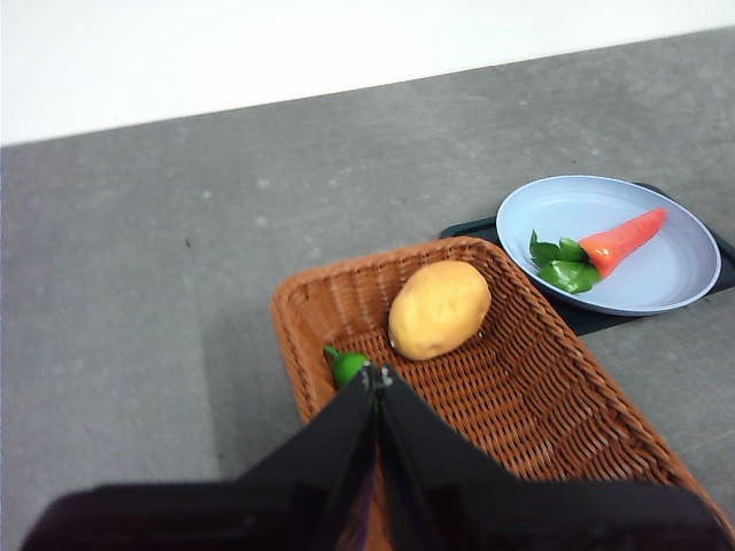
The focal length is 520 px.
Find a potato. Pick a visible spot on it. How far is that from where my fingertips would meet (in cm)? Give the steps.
Where the fingertips would meet: at (375, 381), depth ≈ 13.3 cm
Potato: at (440, 307), depth ≈ 37.6 cm
Forward = object depth - fingertip depth = 37.6 - 13.3 = 24.3 cm
Right of the fingertips ≈ 4.6 cm
Down from the fingertips ≈ -0.5 cm
Total distance = sqrt(forward^2 + right^2 + down^2) = sqrt(24.3^2 + 4.6^2 + (-0.5)^2) = 24.7 cm
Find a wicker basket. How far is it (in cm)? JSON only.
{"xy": [521, 389], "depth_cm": 38.7}
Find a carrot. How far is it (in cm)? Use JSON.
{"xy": [605, 247], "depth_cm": 47.8}
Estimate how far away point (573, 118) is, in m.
0.733
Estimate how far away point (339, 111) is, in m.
0.745
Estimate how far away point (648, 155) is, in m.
0.663
